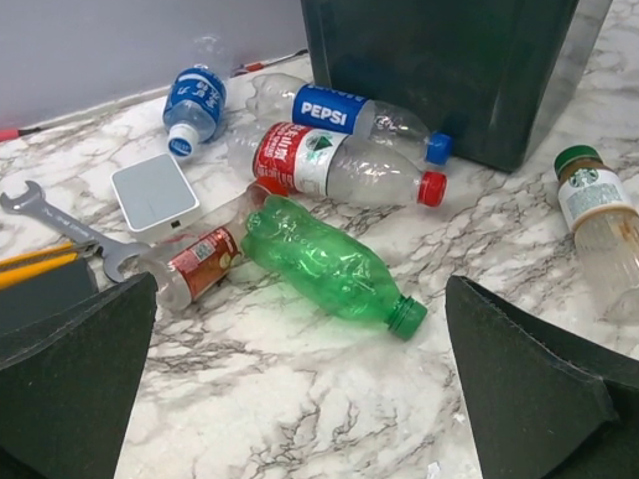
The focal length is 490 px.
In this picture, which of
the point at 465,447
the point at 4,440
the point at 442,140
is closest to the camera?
the point at 4,440

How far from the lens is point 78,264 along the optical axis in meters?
0.428

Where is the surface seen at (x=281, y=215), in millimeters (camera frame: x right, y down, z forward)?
(-30, -19, 391)

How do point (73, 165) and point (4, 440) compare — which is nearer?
point (4, 440)

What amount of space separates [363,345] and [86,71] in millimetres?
515

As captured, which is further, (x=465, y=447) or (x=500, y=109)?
(x=500, y=109)

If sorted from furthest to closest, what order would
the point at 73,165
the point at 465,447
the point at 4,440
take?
1. the point at 73,165
2. the point at 465,447
3. the point at 4,440

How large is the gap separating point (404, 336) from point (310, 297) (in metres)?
0.078

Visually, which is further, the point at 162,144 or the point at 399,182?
the point at 162,144

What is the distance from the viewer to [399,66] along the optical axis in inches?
18.52

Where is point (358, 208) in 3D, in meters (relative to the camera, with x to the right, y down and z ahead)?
(0.039, -0.031, 0.482)

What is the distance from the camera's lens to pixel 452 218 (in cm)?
46.4

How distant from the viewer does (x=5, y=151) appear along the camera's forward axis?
59.5 cm

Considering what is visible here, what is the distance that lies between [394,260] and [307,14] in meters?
0.273

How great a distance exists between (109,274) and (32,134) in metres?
0.297

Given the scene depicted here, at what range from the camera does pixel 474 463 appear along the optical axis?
0.321 meters

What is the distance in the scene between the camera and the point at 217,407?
0.360 meters

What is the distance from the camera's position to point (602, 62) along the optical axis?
0.622 metres

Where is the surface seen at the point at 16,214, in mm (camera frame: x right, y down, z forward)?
(-324, -26, 515)

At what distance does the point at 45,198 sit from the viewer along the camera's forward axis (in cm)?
52.8

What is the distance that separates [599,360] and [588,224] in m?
0.359

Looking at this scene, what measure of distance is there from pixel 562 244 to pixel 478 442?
36.2 cm

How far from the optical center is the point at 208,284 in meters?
0.401
